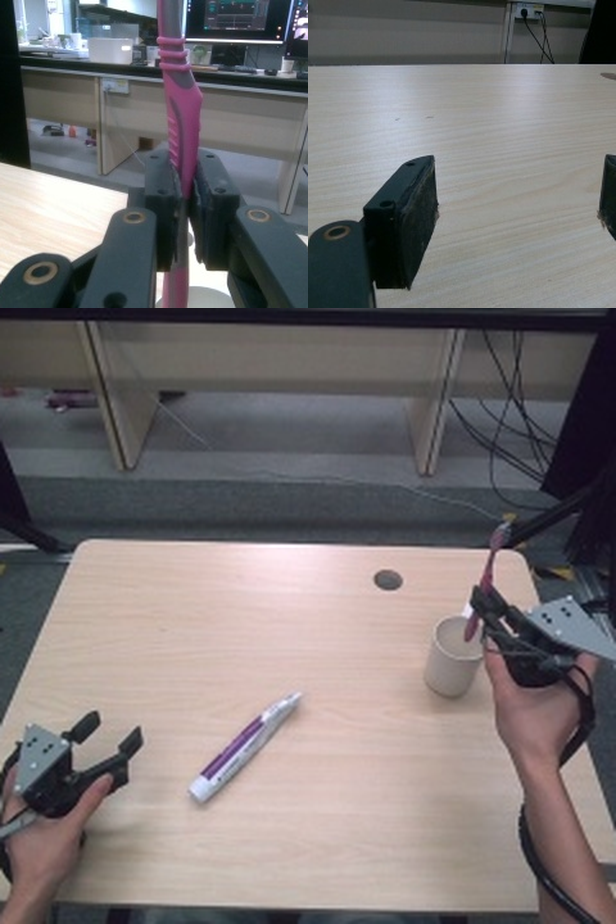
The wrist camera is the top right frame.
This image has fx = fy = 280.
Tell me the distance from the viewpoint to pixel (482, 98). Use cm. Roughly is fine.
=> Around 36 centimetres.
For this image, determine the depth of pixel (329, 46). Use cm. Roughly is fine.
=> Around 141 centimetres.
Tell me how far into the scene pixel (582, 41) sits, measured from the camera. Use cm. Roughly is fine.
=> Around 172 centimetres.
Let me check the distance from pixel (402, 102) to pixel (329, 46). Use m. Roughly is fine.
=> Around 1.29 metres.
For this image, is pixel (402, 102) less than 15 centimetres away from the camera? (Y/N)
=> N.
